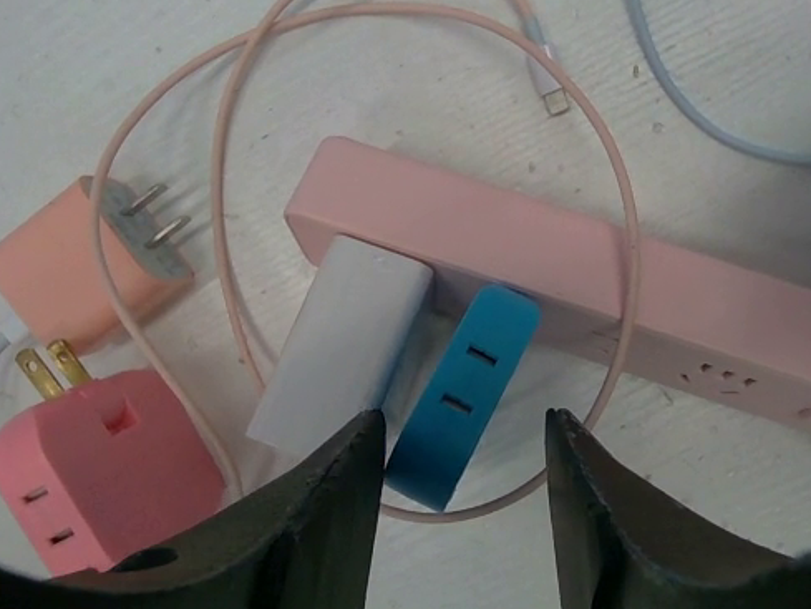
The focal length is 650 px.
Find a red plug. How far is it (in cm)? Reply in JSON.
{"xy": [103, 470], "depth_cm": 17.8}
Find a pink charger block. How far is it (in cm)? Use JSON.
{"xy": [803, 359], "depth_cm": 16.5}
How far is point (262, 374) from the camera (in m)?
0.223
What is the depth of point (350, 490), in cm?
10.6
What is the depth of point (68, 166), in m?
0.216
